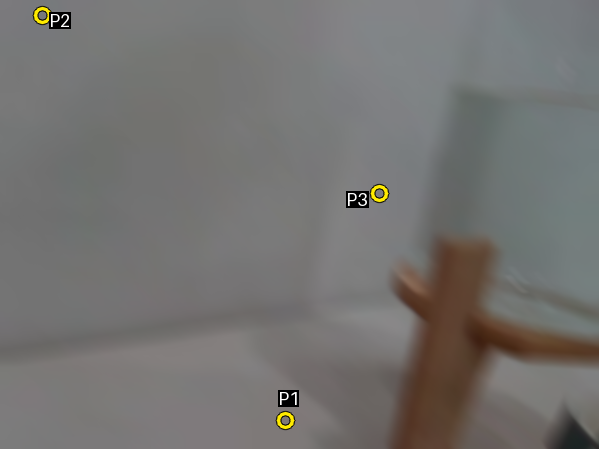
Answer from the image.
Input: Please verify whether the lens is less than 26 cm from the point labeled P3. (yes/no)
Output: no
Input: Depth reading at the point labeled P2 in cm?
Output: 34.8 cm
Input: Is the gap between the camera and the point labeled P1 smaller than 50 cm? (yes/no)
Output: yes
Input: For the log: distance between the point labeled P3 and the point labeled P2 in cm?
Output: 33.8 cm
